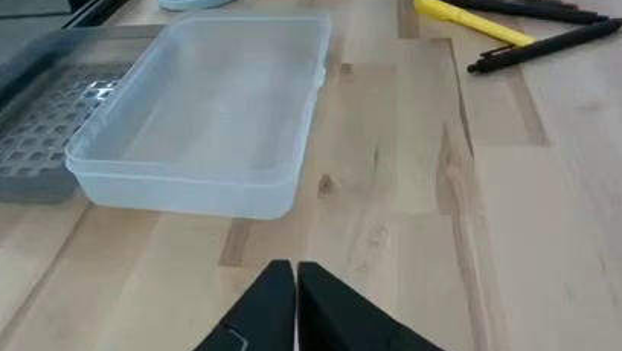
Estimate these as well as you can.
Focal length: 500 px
Where along the depth axis is the spot at [186, 116], counting from the camera in inches? Tell me briefly.
=> The spot at [186, 116] lies at roughly 11.3 in from the camera.
Where along the depth axis is the spot at [615, 20], counting from the camera in inches? Tell me briefly.
=> The spot at [615, 20] lies at roughly 13.0 in from the camera.
Where along the depth axis is the spot at [381, 263], counting from the camera in inches? Tell me briefly.
=> The spot at [381, 263] lies at roughly 8.2 in from the camera.
